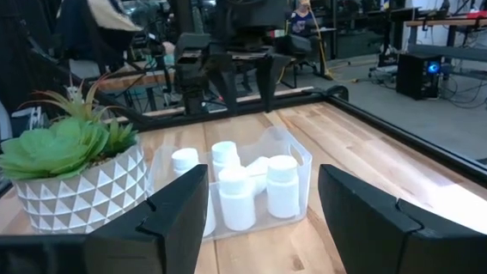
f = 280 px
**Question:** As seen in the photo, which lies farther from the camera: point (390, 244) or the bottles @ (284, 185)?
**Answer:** the bottles @ (284, 185)

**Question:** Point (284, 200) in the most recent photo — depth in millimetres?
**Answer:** 324 mm

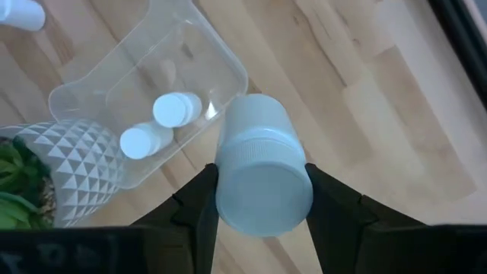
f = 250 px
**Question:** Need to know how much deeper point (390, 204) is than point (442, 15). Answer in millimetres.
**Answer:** 46 mm

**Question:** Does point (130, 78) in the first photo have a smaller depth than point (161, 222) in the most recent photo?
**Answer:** no

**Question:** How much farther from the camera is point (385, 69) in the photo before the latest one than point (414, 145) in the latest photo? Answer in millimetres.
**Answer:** 3729 mm

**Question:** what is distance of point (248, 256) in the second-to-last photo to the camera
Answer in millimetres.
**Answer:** 312 mm

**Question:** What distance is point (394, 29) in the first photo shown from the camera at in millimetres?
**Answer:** 3646 mm

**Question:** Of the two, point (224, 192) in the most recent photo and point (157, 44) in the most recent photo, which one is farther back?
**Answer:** point (157, 44) in the most recent photo

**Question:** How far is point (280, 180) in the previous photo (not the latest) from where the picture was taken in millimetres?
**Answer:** 315 mm

